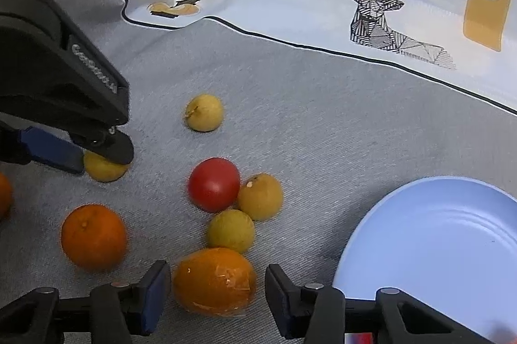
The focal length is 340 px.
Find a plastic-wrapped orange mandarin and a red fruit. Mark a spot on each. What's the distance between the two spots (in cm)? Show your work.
Plastic-wrapped orange mandarin: pixel (213, 280), depth ≈ 13.2 cm
Red fruit: pixel (213, 186), depth ≈ 19.8 cm
Offset in the image plane ≈ 3.8 cm
Depth offset = 19.8 − 13.2 = 6.6 cm
Total distance = √(offset in the image plane² + depth offset²) = √(3.8² + 6.6²) = 7.6 cm
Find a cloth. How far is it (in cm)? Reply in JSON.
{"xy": [345, 130], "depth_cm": 24.5}
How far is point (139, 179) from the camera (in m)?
0.23
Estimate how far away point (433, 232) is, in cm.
18.8
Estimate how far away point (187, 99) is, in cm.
26.4
